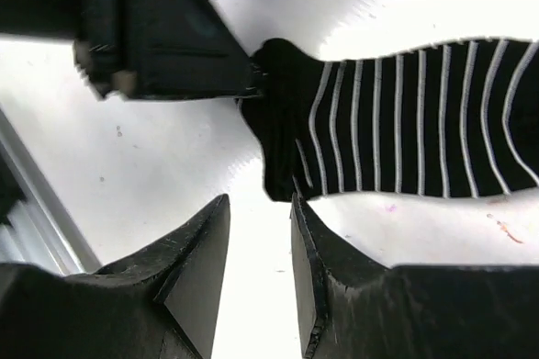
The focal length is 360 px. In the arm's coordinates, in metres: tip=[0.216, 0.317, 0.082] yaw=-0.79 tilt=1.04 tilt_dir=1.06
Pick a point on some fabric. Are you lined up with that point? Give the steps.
Fabric: pixel (453, 120)
Going straight down, the gripper lands at: (315, 202)
Error right in the image ≈ 0.076 m
Error up in the image ≈ 0.043 m
Image right, in the arm's axes = (cos(yaw), sin(yaw)) = (cos(-0.79), sin(-0.79)) = (0.704, -0.710)
Image up, in the arm's axes = (-sin(yaw), cos(yaw)) = (0.710, 0.704)
Move = error right × image right + error up × image up = 0.076 × (0.704, -0.710) + 0.043 × (0.710, 0.704) = (0.084, -0.024) m
Goal = tip + move = (0.216, 0.317) + (0.084, -0.024) = (0.300, 0.293) m
Distance to move = √(0.084² + (-0.024)²) = 0.087 m
Lined up (within 0.02 m)? 0.087 ≥ 0.02, so no
